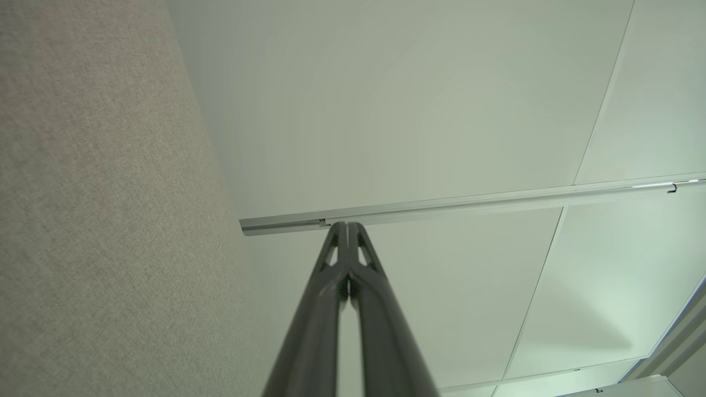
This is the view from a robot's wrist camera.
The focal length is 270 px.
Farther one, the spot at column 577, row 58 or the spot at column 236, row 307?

The spot at column 577, row 58

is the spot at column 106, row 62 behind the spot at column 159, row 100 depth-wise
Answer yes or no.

No

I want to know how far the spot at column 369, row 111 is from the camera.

673mm

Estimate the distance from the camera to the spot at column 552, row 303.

1131mm

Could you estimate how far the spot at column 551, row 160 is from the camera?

794mm

